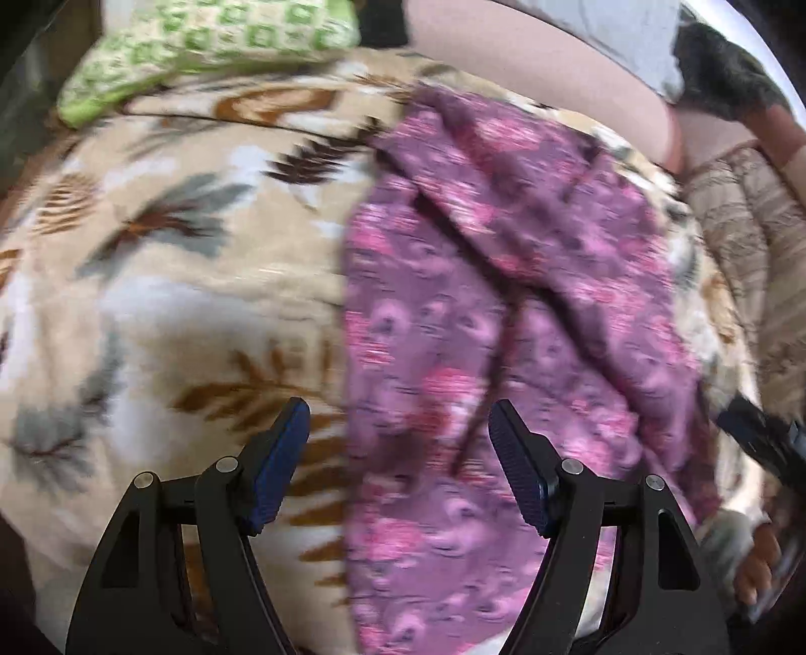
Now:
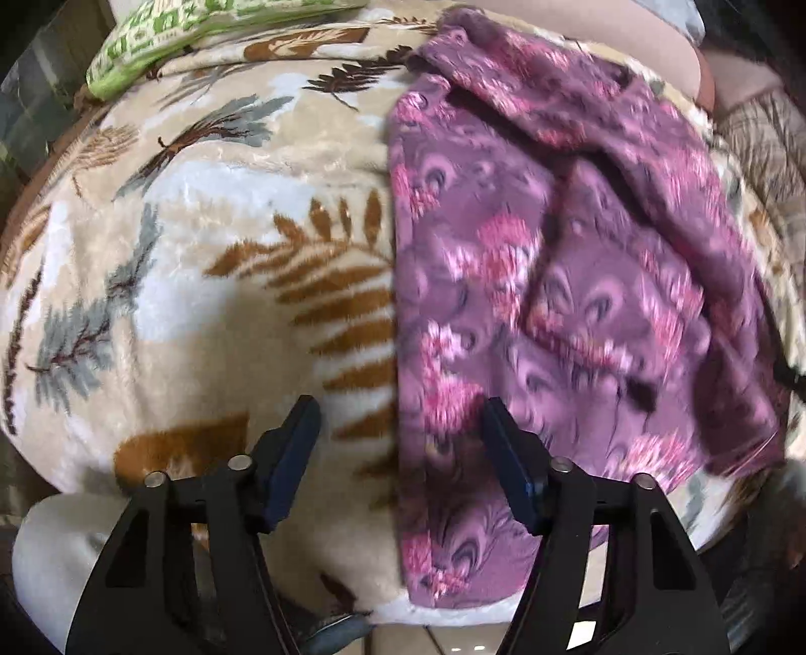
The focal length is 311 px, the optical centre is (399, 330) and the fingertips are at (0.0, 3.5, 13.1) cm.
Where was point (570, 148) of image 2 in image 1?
[523, 280]
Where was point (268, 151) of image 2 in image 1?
[223, 274]
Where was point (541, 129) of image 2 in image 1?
[497, 255]
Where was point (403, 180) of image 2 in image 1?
[355, 327]
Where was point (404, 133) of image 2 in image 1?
[359, 267]
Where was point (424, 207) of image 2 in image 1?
[373, 364]
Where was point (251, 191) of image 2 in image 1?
[209, 320]
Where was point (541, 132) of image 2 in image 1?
[496, 259]
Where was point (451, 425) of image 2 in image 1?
[391, 555]
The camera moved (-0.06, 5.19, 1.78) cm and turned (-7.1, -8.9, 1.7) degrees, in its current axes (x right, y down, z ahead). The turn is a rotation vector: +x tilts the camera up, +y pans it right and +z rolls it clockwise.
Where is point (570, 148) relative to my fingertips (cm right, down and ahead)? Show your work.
Same point in image 1: (523, 280)
Lens distortion: too large to triangulate
Depth ≈ 13.7 cm
Right of the camera ≈ 9.9 cm
Down from the camera ≈ -10.5 cm
From the fingertips = (right, down, depth) − fingertips = (9.9, -10.5, 13.7) − (0.0, 3.5, 13.1) = (9.9, -14.0, 0.6) cm
Between the fingers? no
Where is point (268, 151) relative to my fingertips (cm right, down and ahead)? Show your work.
Same point in image 1: (223, 274)
Lens distortion: too large to triangulate
Depth ≈ 14.7 cm
Right of the camera ≈ -7.5 cm
Down from the camera ≈ -10.3 cm
From the fingertips = (right, down, depth) − fingertips = (-7.5, -10.3, 14.7) − (0.0, 3.5, 13.1) = (-7.5, -13.8, 1.6) cm
Between the fingers? no
